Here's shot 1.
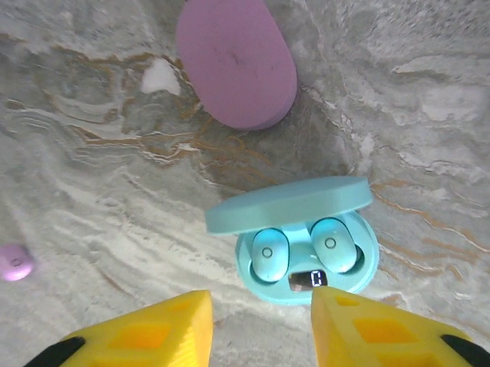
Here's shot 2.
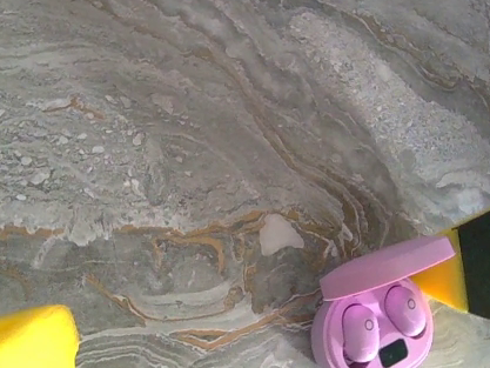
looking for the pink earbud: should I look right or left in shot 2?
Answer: right
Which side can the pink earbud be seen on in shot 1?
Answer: left
